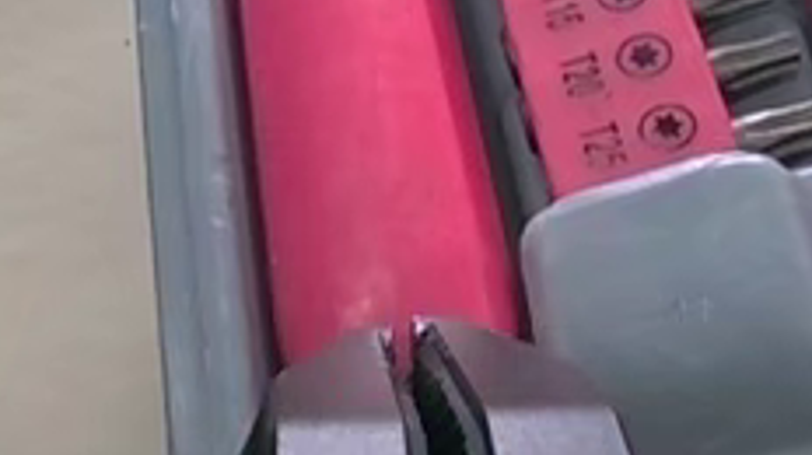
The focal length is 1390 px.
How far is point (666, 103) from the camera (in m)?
0.119
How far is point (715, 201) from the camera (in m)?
0.111
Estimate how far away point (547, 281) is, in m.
0.113
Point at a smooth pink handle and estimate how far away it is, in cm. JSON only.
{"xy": [379, 204], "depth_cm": 11.6}
